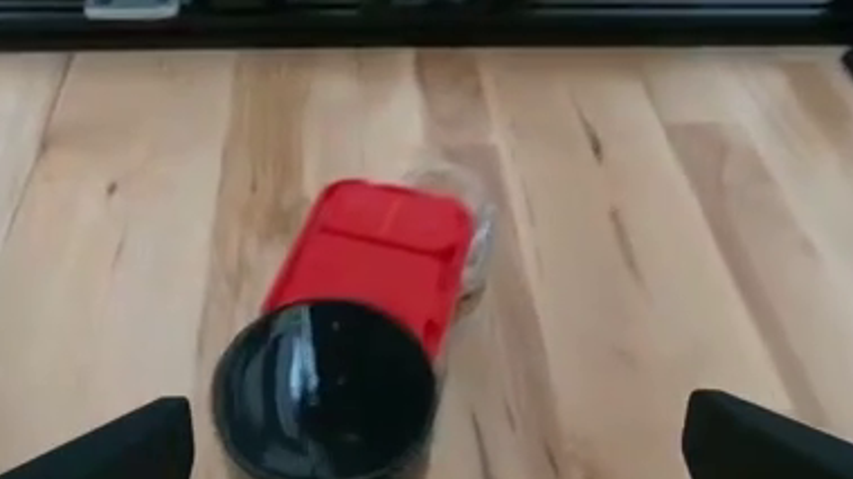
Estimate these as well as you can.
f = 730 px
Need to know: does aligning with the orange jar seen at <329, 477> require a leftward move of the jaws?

Yes.

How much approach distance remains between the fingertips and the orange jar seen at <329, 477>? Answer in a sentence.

The along-axis distance from the fingertips to the orange jar seen at <329, 477> works out to 0.014 meters.

